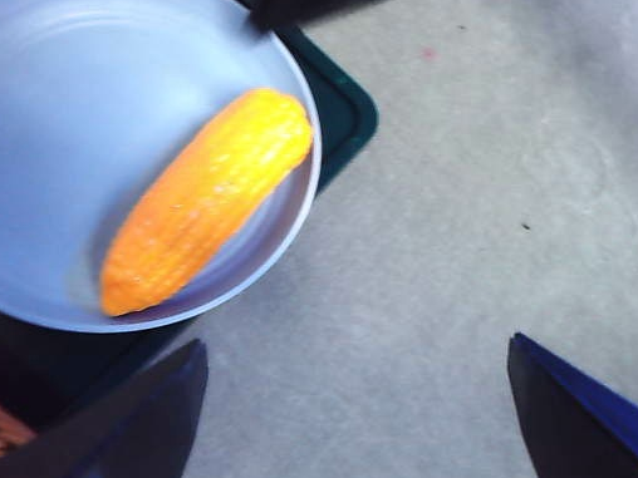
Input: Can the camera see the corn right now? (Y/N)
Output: Y.
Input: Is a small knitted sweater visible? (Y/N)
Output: N.
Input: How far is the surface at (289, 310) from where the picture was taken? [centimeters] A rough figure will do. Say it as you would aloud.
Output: Thirty-one centimetres.
